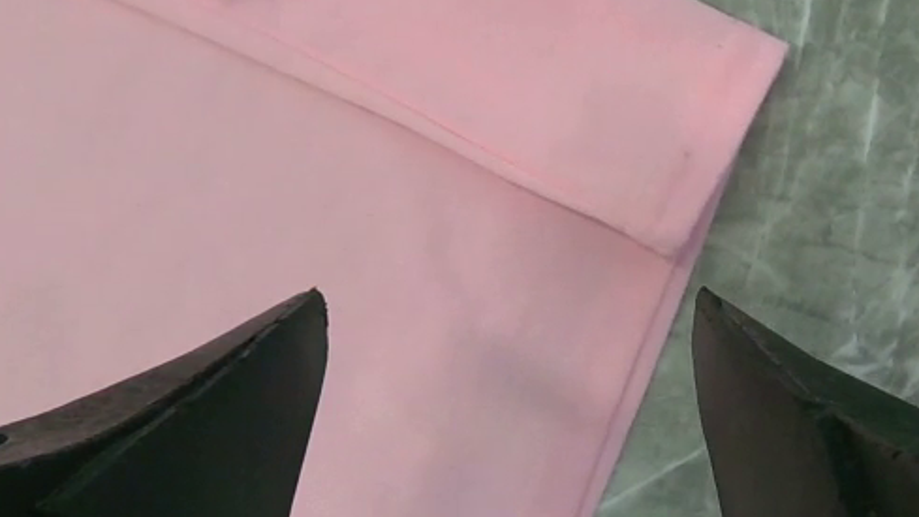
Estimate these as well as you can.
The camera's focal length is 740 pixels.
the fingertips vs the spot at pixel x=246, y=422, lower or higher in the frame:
Higher.
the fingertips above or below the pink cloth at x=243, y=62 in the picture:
Below.
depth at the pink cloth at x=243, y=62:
229 mm.
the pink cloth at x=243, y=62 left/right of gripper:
Left.
